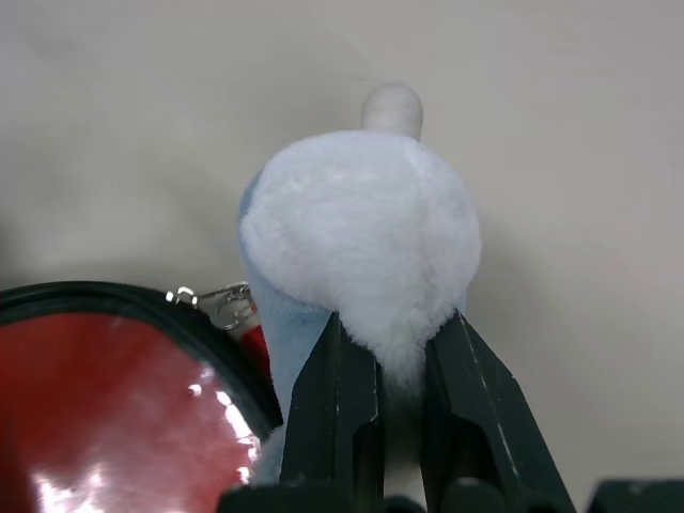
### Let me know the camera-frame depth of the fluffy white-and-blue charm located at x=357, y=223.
Somewhere near 7 cm.

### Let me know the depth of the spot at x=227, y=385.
Somewhere near 15 cm.

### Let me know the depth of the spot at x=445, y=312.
Somewhere near 7 cm.

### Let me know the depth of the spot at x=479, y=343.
Somewhere near 7 cm.

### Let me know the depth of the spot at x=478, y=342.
Somewhere near 7 cm.

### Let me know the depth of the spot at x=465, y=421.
Somewhere near 6 cm.

